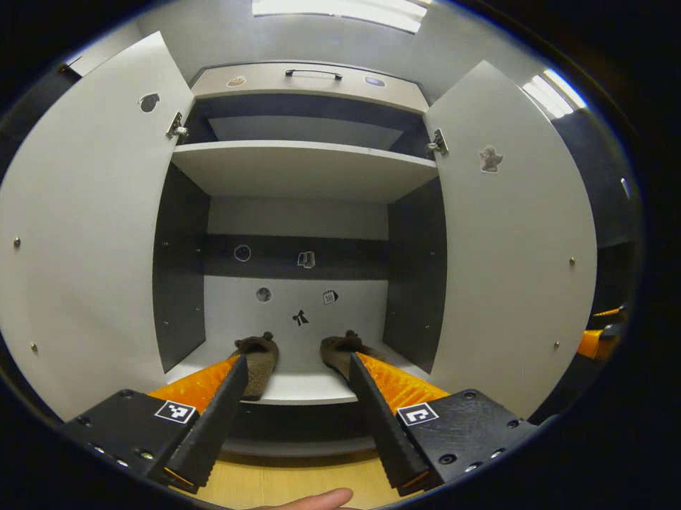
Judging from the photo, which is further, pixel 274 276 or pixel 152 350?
pixel 274 276

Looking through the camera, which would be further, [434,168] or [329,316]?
[329,316]

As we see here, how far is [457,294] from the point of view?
355 mm

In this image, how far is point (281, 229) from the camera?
23.15 inches

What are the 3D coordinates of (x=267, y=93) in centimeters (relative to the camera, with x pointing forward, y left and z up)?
(33.1, 13.2, 37.7)

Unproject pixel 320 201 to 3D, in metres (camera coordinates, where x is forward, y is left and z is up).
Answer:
(0.615, 0.052, 0.170)

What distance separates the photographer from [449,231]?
391 millimetres

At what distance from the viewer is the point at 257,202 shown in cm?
57.5

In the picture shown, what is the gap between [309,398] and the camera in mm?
341

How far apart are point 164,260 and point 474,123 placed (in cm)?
62.3

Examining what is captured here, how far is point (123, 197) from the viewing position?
17.1cm

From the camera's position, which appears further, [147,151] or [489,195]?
[489,195]

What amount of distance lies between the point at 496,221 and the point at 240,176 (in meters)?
0.504

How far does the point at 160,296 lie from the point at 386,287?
1.866 feet

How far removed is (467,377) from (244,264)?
581 mm

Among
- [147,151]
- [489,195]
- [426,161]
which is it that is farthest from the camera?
[426,161]

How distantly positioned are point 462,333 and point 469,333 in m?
0.017

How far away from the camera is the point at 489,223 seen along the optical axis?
0.293 m

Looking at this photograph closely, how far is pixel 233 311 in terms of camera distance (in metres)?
0.546

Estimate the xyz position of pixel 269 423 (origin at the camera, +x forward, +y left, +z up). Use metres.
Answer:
(0.392, 0.155, -0.475)

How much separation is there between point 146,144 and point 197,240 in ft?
1.083

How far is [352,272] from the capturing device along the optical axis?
63.1 cm

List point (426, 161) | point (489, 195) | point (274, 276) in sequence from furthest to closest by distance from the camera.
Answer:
point (274, 276) > point (426, 161) > point (489, 195)
